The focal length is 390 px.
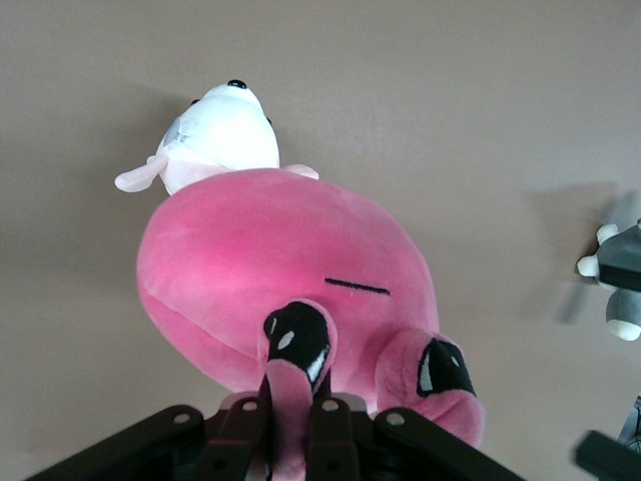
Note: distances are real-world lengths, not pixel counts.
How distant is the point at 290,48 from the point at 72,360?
17.92 inches

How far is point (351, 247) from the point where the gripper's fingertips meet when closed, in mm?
72

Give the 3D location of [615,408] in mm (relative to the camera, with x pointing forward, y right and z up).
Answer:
(934, 708, -397)

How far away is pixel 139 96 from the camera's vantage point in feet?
1.357

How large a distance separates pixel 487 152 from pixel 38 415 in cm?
70.5

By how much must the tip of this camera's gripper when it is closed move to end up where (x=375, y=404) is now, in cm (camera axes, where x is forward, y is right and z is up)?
(1.1, 3.4, -1.0)

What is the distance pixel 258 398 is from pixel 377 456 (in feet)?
0.130

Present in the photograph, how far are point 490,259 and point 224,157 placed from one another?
51.2cm

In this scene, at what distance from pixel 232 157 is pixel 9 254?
11.61 inches

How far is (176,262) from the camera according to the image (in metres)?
0.192

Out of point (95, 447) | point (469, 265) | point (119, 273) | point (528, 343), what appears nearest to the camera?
point (95, 447)

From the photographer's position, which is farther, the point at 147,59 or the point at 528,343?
the point at 528,343

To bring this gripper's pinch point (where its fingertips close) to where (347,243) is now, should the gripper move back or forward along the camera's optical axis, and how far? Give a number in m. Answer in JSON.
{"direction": "forward", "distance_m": 0.031}

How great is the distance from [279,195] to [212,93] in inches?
6.46

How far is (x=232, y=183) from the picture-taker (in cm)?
20.4

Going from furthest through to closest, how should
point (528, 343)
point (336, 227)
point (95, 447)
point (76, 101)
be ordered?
1. point (528, 343)
2. point (76, 101)
3. point (336, 227)
4. point (95, 447)

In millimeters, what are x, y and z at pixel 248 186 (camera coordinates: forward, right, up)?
(203, -39, 30)

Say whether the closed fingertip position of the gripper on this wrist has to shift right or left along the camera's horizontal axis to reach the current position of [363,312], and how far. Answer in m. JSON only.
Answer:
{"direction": "right", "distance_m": 0.028}

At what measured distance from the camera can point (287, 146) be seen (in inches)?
19.07

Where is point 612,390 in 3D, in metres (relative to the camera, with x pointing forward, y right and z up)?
(0.909, 0.682, -0.344)

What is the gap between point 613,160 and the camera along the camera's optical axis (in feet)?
2.298

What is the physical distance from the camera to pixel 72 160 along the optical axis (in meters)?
0.409

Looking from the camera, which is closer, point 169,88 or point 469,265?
point 169,88

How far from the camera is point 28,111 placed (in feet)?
1.260

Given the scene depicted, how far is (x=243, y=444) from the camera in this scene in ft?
0.302

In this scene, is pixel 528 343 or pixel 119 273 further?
pixel 528 343

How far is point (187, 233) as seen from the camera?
0.193m
